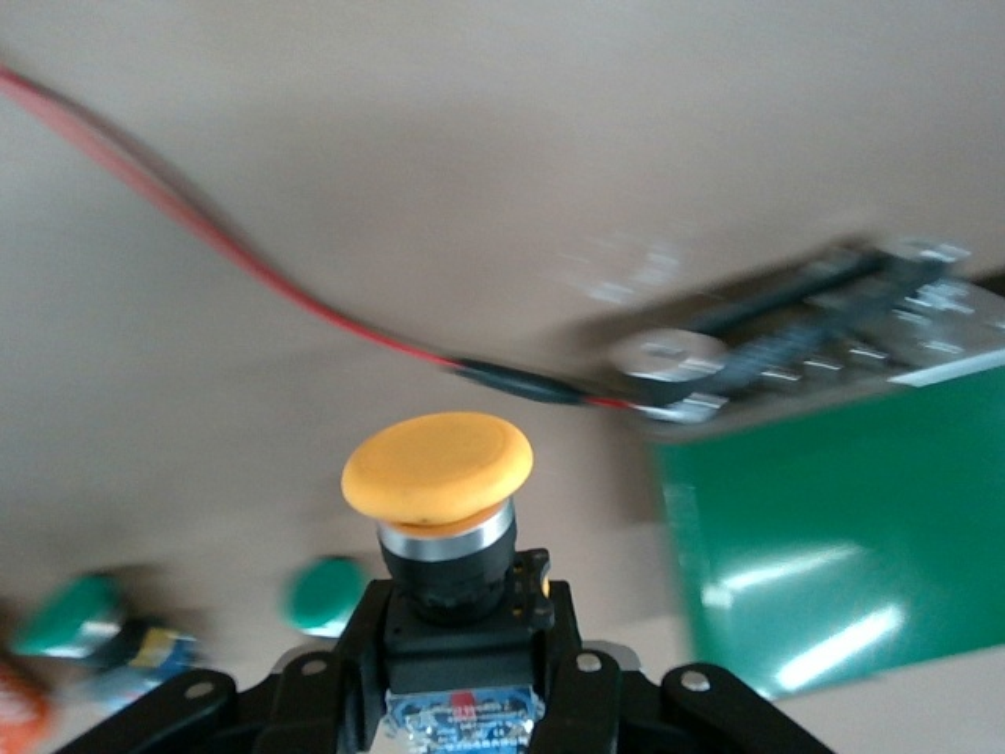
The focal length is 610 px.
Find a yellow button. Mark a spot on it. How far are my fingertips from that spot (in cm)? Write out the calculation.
Where the fingertips would meet: pixel (469, 614), depth: about 16.4 cm
Yellow button: pixel (434, 470), depth: about 12.0 cm
Ahead = object depth - fingertip depth = 12.0 - 16.4 = -4.4 cm
Right of the fingertips: about -0.4 cm
Down from the fingertips: about -4.5 cm
Distance = sqrt(ahead^2 + right^2 + down^2) = sqrt((-4.4)^2 + (-0.4)^2 + (-4.5)^2) = 6.3 cm
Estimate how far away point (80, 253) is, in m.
0.219
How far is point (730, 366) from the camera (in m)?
0.187
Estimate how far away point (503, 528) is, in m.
0.123
